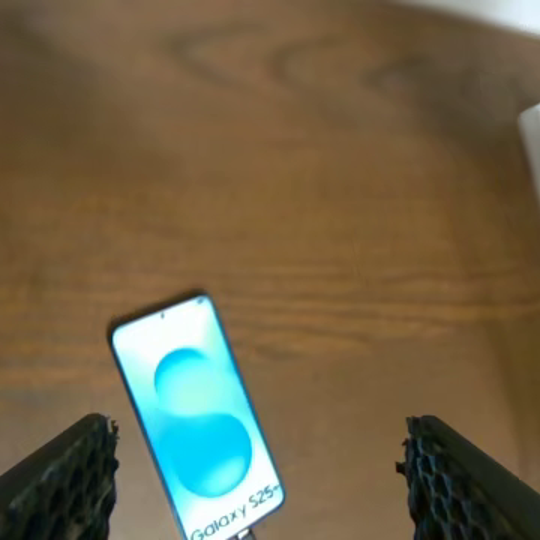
Does the phone at (170, 344) lie closer than 6 in to the tips of the claw?
(a) Yes (b) No
b
